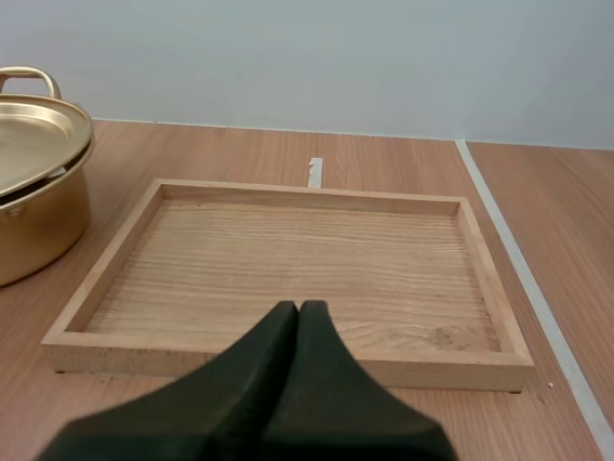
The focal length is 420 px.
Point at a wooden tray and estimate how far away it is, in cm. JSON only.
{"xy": [205, 254], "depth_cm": 29.8}
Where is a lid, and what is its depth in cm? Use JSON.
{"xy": [44, 130], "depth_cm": 30.5}
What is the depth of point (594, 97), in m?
0.464
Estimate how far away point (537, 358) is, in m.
0.257
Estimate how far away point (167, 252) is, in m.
0.297
